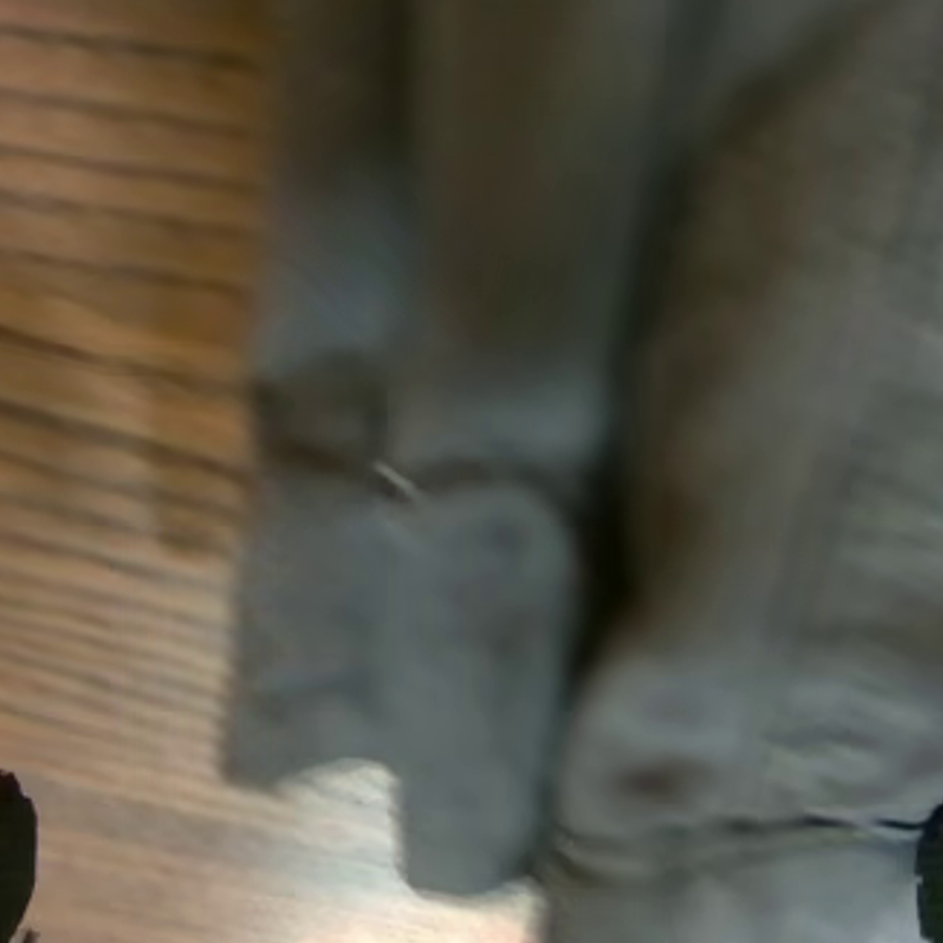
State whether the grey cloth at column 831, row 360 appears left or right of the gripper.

Right.

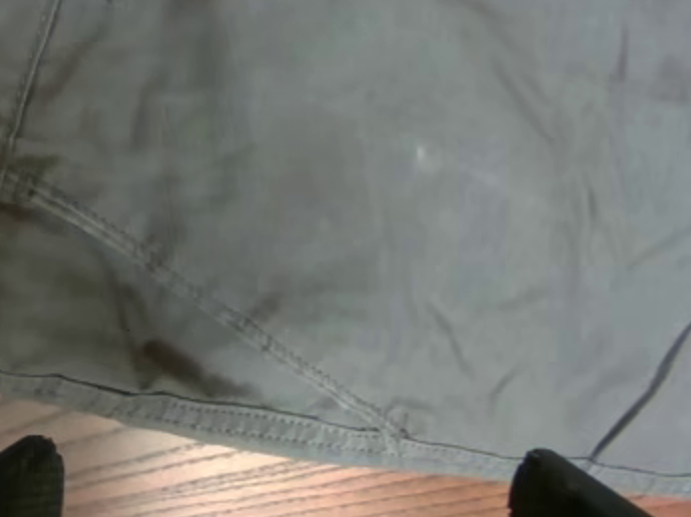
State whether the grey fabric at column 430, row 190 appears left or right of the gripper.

Right.

